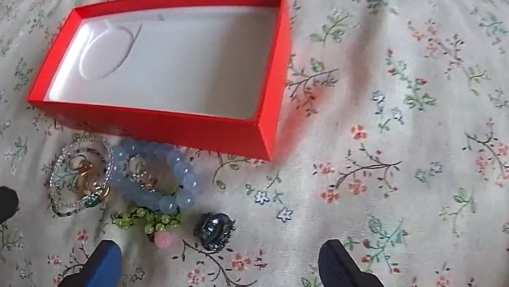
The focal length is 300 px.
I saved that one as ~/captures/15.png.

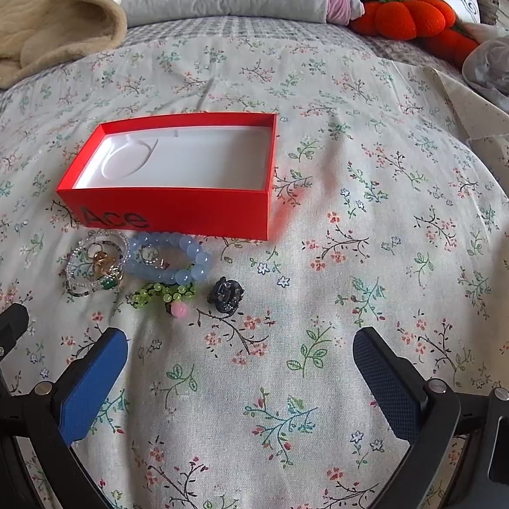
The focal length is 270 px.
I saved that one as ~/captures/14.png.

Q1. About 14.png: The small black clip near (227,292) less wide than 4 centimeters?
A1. yep

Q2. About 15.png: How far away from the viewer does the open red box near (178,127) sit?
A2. 16.9 centimeters

